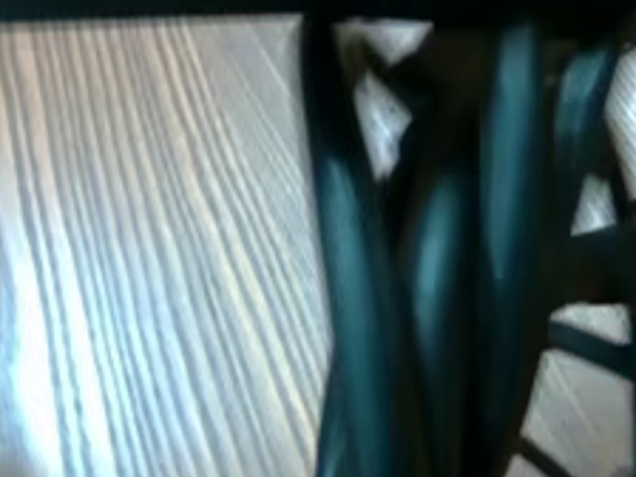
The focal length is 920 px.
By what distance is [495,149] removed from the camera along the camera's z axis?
84 millimetres

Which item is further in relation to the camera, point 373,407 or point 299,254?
point 299,254

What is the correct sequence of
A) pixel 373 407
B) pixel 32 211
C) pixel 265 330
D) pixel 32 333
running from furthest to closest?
1. pixel 32 211
2. pixel 32 333
3. pixel 265 330
4. pixel 373 407

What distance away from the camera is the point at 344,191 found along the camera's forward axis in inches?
3.19

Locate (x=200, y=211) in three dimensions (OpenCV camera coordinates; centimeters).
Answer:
(-4.8, -1.1, 39.2)

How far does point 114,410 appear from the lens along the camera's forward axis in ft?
1.200

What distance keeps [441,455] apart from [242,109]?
338mm

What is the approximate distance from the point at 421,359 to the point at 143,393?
0.983 ft

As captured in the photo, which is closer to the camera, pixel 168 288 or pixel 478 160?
pixel 478 160

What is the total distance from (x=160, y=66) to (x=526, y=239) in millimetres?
367

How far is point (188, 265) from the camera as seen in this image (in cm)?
38.2

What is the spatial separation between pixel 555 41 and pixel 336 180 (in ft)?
0.083

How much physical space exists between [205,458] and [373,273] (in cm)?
28.2

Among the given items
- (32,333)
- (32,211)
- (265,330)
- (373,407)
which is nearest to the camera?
(373,407)

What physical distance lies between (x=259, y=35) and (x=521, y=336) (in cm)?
35.3

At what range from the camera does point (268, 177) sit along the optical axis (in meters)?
0.387

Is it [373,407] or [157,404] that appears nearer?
[373,407]

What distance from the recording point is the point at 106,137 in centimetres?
42.4

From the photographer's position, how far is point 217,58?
42.2 cm

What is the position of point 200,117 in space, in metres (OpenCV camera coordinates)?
(-0.051, -0.052, 0.411)

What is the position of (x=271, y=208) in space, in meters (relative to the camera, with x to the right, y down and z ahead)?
(-0.018, -0.012, 0.380)

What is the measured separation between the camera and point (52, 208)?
41.7 cm

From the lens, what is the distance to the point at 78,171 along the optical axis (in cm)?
42.2
